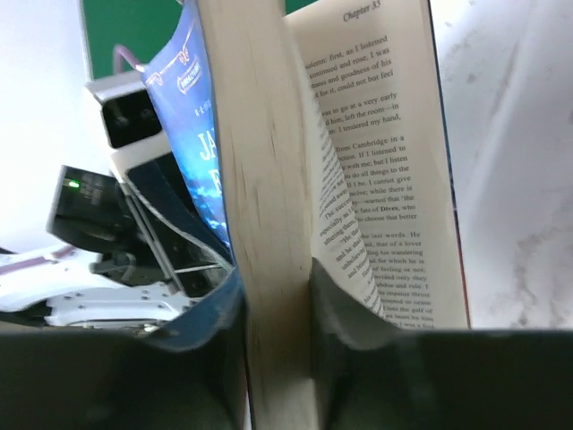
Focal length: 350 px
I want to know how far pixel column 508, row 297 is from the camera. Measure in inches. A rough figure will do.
Estimated at 9 inches.
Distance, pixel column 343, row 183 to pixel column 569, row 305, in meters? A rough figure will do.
approx 0.14 meters
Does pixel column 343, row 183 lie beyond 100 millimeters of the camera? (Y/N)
Y
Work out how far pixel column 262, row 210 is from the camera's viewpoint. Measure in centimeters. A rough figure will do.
Somewhere near 10 centimeters.
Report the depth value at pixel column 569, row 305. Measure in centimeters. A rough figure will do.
Approximately 18 centimeters.
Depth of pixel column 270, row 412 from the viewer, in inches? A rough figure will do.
Around 4 inches.
